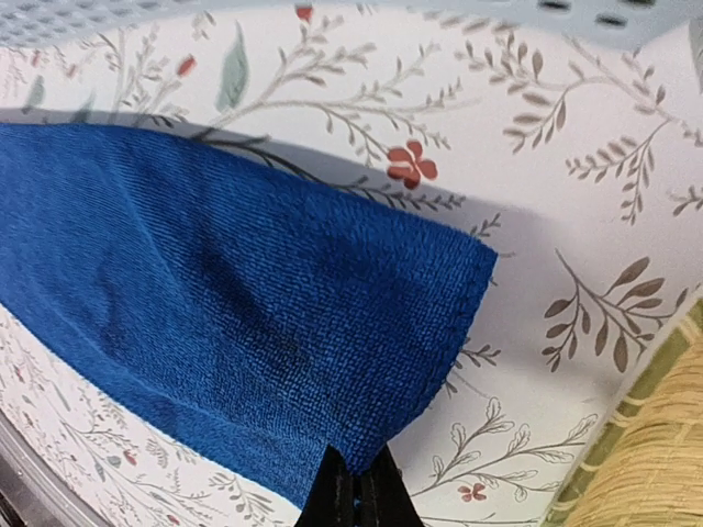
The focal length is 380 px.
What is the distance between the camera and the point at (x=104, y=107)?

Roughly 5.3 in.

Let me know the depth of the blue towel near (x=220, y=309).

Roughly 4.5 in.

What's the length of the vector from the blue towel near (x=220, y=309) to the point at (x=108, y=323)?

Roughly 3.1 in.

